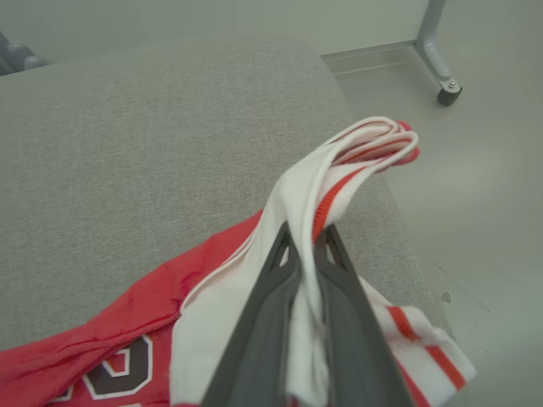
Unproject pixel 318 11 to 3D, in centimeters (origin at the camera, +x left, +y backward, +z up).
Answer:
(-10.8, -67.2, 43.9)

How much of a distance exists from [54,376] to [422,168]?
758 millimetres

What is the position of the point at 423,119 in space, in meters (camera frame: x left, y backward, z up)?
(-0.412, -0.784, 0.228)

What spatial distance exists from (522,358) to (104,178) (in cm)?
71.4

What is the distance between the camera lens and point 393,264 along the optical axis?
227mm

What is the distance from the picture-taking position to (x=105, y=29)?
0.63 metres

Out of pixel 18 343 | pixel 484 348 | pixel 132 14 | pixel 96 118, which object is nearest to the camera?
pixel 18 343

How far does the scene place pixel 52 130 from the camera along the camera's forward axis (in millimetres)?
305

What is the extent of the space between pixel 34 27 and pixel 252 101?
58.0 centimetres

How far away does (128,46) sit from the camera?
66.4 centimetres

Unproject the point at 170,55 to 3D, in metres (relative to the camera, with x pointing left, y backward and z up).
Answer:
(0.119, -0.365, 0.176)

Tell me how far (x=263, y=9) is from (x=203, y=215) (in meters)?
0.59

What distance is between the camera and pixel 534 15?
970 millimetres

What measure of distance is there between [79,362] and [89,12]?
0.67 metres

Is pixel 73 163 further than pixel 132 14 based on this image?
No

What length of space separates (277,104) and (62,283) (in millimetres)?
242

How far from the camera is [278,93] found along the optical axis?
32.4 cm

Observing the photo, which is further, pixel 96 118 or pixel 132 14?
pixel 132 14

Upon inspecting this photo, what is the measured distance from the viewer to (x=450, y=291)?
57.3 centimetres

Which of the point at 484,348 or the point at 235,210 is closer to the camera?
the point at 235,210

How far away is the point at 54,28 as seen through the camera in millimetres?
608

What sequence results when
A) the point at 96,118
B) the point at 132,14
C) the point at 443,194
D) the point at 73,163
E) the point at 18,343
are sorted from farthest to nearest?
the point at 443,194 → the point at 132,14 → the point at 96,118 → the point at 73,163 → the point at 18,343

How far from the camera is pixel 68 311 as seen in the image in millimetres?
219
